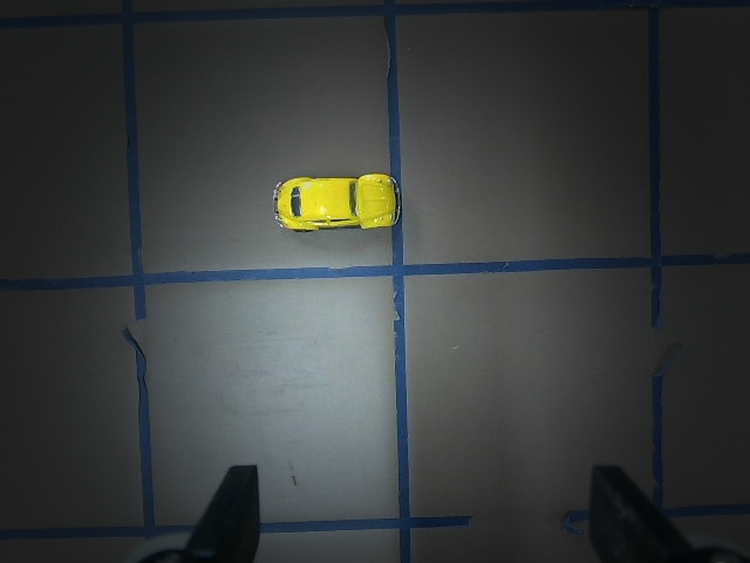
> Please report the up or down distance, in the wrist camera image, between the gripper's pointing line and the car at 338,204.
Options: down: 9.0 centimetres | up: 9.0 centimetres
up: 9.0 centimetres
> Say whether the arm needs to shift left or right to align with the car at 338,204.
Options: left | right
left
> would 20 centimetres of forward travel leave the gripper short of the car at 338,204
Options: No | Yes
Yes
